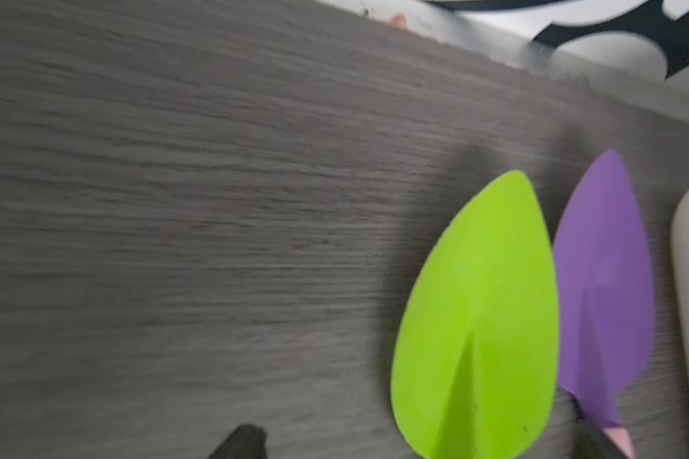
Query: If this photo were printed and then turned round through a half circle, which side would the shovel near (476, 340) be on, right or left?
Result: left
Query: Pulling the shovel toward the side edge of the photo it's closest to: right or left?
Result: right
